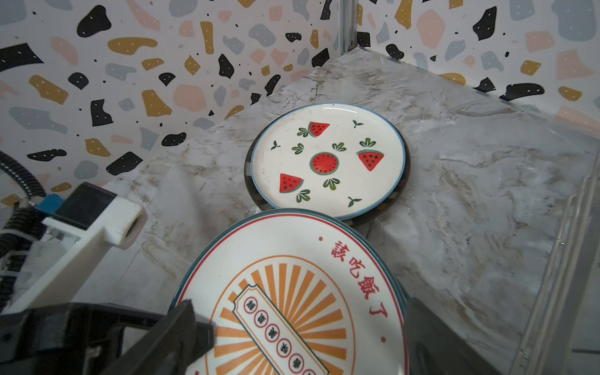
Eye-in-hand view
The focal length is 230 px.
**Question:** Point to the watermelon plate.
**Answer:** x=328, y=160

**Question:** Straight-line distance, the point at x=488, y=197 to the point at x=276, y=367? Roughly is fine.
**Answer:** 29 centimeters

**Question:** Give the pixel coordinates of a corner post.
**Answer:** x=347, y=16

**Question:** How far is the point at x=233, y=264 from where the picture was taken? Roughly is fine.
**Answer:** 20 centimeters

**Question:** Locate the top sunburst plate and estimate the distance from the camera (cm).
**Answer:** x=297, y=261, 20 centimeters

